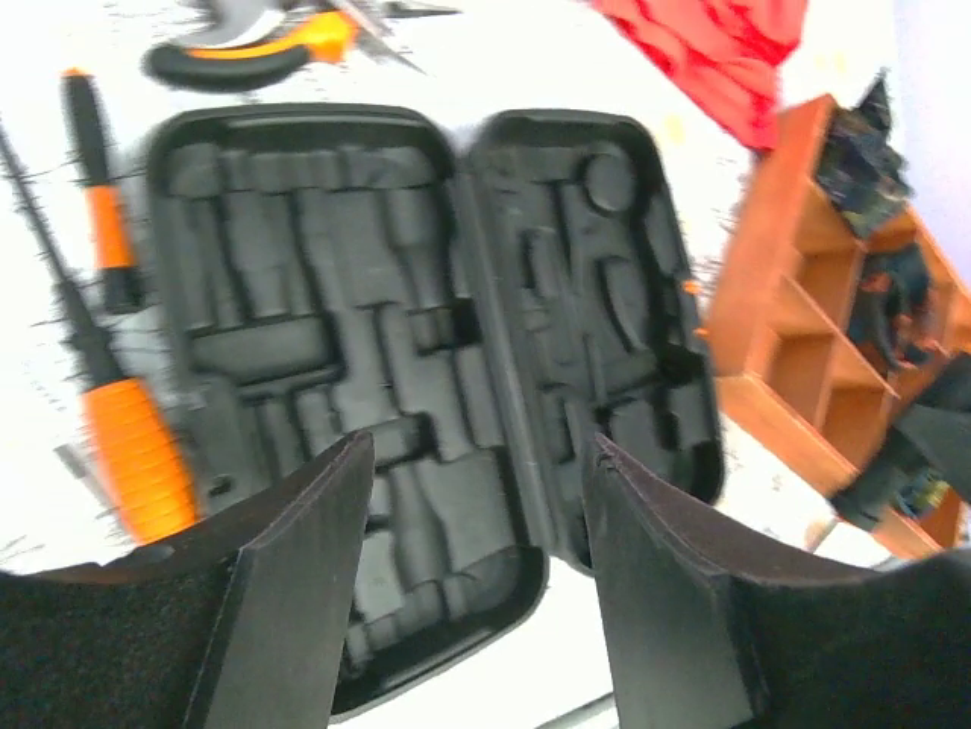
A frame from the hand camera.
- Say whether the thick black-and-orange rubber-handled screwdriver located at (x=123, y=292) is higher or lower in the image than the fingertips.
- Higher.
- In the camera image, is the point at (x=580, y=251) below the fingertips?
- No.
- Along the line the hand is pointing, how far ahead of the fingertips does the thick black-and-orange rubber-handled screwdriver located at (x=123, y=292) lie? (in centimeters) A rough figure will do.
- Around 9 cm.
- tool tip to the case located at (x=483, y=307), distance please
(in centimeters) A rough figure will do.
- Around 15 cm.
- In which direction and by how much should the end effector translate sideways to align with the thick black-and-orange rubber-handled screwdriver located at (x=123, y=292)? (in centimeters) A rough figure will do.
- 14 cm to the left.
